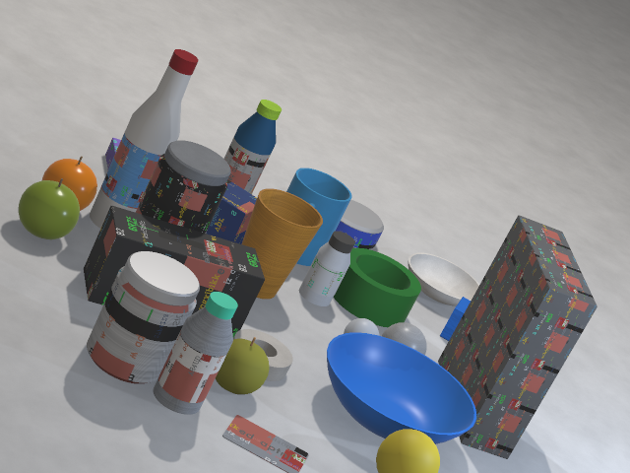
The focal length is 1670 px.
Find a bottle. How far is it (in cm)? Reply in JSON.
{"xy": [145, 140], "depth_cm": 192.6}
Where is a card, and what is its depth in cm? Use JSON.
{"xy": [266, 444], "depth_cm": 171.5}
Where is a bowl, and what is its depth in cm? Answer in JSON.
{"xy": [442, 279], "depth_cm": 226.7}
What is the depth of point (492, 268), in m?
1.992
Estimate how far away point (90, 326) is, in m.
1.769
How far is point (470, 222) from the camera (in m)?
2.518
